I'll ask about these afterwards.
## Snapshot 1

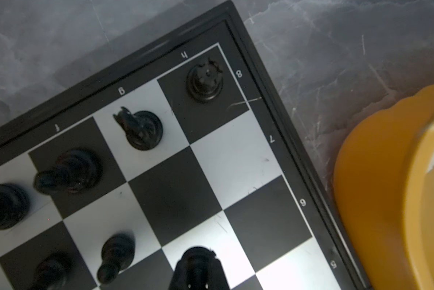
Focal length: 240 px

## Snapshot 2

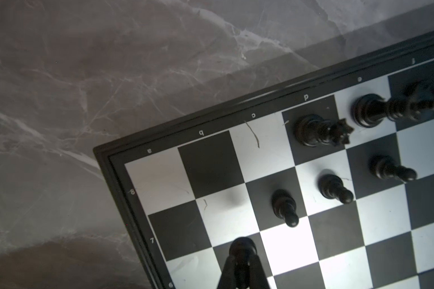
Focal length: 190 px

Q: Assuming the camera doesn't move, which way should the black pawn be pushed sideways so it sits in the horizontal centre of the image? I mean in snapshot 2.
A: left
